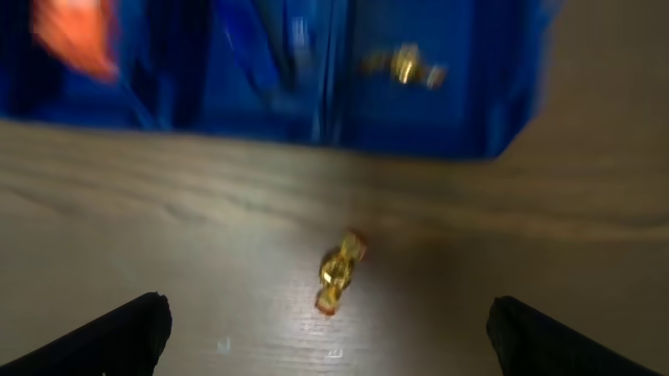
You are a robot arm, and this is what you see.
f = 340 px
[request] Estimate how far from the lens pixel (x=236, y=149) is.
(A) 25 cm
(B) 42 cm
(C) 128 cm
(D) 74 cm
[reply] (A)
[request] Is the separation between pixel (x=108, y=66) and the camera under 40 cm?
(A) Yes
(B) No
[reply] (A)
[request] 20 cm: is pixel (x=620, y=172) farther than that from the camera?
(A) Yes
(B) No
[reply] (A)
